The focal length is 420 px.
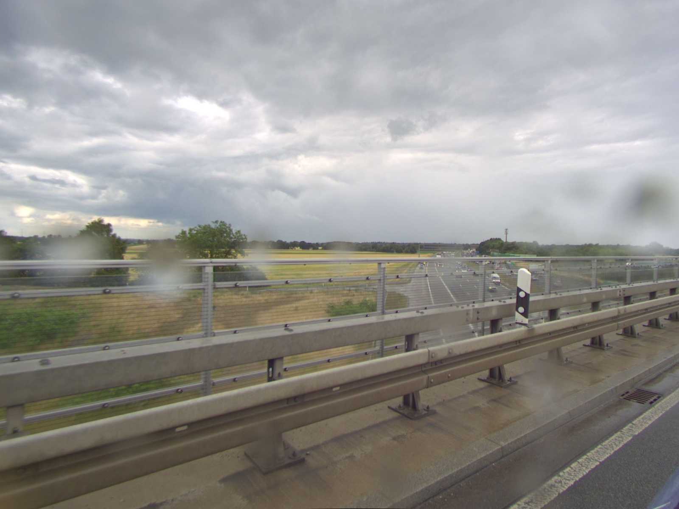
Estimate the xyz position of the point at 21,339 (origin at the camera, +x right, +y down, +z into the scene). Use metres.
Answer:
(-39.41, 10.13, 54.69)

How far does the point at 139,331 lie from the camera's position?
4693 centimetres

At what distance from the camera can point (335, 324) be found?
147ft

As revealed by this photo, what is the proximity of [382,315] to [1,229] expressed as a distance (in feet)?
241

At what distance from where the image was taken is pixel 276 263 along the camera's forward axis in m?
4.02

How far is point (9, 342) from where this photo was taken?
53088 millimetres

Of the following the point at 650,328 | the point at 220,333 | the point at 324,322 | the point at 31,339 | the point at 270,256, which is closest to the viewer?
the point at 270,256

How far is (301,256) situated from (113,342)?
4821 cm

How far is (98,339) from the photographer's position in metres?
48.4

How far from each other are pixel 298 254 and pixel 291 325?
138ft

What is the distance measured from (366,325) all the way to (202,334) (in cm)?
1693

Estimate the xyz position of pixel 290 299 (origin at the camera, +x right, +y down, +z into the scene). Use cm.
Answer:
(-842, 763, 7477)

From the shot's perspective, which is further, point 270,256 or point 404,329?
point 404,329

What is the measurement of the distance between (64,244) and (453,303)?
9226 centimetres

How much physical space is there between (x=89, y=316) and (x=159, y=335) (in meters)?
17.3

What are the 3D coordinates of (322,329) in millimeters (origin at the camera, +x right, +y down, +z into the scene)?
(-1675, 7559, 44066)

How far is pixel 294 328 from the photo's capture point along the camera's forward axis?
43.9 metres

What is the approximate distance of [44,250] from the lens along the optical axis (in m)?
82.7

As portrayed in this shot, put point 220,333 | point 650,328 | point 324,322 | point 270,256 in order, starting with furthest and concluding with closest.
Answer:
point 324,322 > point 220,333 > point 650,328 > point 270,256

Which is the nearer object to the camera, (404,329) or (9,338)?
(404,329)

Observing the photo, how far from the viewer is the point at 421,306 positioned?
5146mm

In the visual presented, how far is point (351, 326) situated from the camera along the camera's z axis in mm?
44206

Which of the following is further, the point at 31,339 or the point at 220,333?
the point at 31,339
